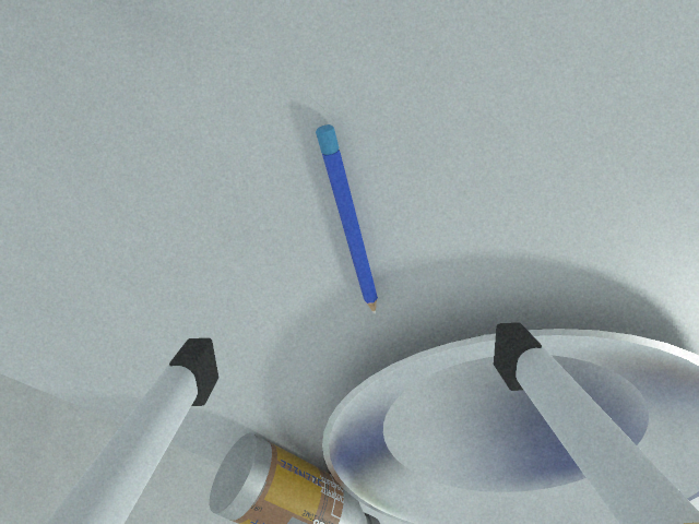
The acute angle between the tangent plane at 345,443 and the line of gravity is 61 degrees.
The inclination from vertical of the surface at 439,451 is 90 degrees.
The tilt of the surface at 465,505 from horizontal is 25 degrees.
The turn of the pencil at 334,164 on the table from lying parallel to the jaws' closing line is 79 degrees.
